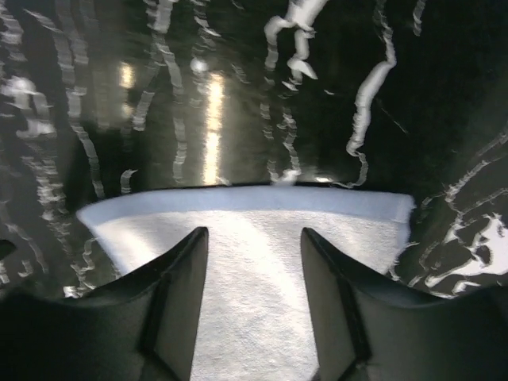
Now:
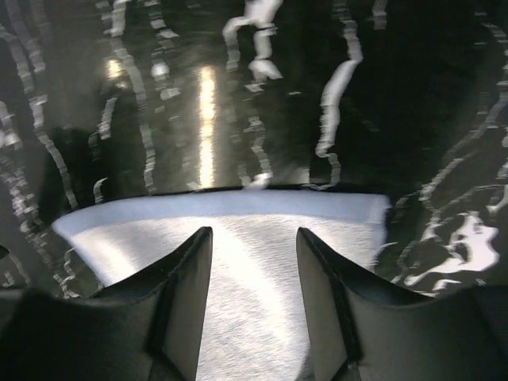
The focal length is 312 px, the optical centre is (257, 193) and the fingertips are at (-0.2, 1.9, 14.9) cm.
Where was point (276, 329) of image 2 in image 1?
[297, 325]
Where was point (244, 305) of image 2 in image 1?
[266, 300]
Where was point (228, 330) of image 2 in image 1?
[248, 324]
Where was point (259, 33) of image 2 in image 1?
[299, 36]
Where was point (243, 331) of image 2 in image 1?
[263, 326]
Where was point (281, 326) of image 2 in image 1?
[303, 322]
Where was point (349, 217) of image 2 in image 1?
[375, 215]
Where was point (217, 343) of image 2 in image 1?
[237, 337]
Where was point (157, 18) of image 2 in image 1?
[201, 18]
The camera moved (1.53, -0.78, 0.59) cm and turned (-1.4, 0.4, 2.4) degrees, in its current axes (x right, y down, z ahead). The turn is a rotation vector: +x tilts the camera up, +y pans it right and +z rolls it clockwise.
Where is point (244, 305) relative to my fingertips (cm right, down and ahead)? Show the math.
Match in image 1: (266, 300)
Lens distortion: small
Without the rotation = (266, 300) rotated by (1.4, -0.4, -2.4) degrees = (268, 291)
Shift in x = 268 − 244 = 24 px
Pixels from centre = 268 − 257 = 11 px
Depth = (focal length × move right − pixels from centre × move ahead) ÷ shift = (312 × 1.53 − 11 × 0.59) ÷ 24 = (477.36 − 6.49) ÷ 24 = 470.87 ÷ 24 = 19.6 cm
Right of the camera = (x − centre x) × depth ÷ focal length = (244 − 257) × 19.6 ÷ 312 = -0.8 cm
Down from the camera = (y − centre y) × depth ÷ focal length = (305 − 193) × 19.6 ÷ 312 = 7.0 cm
From the fingertips = (right, down, depth) − fingertips = (-0.8, 7.0, 19.6) − (-0.2, 1.9, 14.9) = (-0.6, 5.1, 4.7) cm
Between the fingers? no
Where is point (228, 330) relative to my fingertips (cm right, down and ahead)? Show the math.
Match in image 1: (248, 324)
Lens distortion: small
Without the rotation = (248, 324) rotated by (1.4, -0.4, -2.4) degrees = (251, 315)
Shift in x = 251 − 228 = 23 px
Pixels from centre = 251 − 257 = -6 px
Depth = (focal length × move right − pixels from centre × move ahead) ÷ shift = (312 × 1.53 − (-6) × 0.59) ÷ 23 = (477.36 − (-3.54)) ÷ 23 = 480.9 ÷ 23 = 20.9 cm
Right of the camera = (x − centre x) × depth ÷ focal length = (228 − 257) × 20.9 ÷ 312 = -1.9 cm
Down from the camera = (y − centre y) × depth ÷ focal length = (330 − 193) × 20.9 ÷ 312 = 9.2 cm
From the fingertips = (right, down, depth) − fingertips = (-1.9, 9.2, 20.9) − (-0.2, 1.9, 14.9) = (-1.7, 7.3, 6.0) cm
Between the fingers? no
